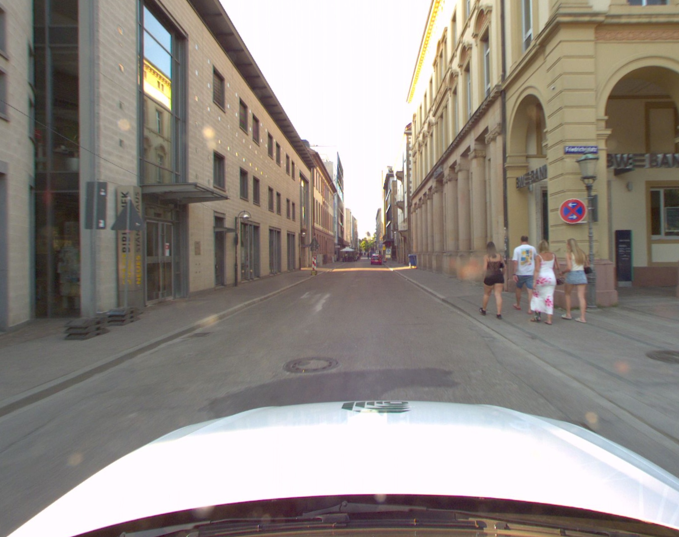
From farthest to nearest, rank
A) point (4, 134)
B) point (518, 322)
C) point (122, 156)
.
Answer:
point (122, 156), point (4, 134), point (518, 322)

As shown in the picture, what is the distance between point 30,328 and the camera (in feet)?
29.8

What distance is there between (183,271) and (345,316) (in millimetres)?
8169

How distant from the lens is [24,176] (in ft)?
30.2

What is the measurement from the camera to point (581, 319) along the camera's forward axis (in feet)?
25.4

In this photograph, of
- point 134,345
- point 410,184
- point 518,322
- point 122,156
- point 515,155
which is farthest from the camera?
point 410,184

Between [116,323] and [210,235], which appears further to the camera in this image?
[210,235]

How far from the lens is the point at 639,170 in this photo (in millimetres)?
13327

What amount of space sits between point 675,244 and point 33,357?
1790 centimetres

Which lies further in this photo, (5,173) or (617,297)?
(617,297)

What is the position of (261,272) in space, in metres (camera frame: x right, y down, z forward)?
(-4.62, 0.21, 25.17)

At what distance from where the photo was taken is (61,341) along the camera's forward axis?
25.0 ft

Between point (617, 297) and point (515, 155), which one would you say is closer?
point (617, 297)

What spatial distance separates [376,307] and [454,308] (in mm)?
2070

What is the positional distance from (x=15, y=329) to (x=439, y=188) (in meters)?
23.8

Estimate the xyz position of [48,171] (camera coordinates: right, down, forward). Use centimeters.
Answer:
(-717, -239, 1055)

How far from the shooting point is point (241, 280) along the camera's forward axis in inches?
836

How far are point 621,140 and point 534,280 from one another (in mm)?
9149

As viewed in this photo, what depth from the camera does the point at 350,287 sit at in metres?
17.6

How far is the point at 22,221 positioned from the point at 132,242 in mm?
2134

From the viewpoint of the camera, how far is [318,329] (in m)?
7.90

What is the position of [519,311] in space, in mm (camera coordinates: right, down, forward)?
(4100, 967, 8985)

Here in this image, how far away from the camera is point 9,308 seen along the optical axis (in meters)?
8.60
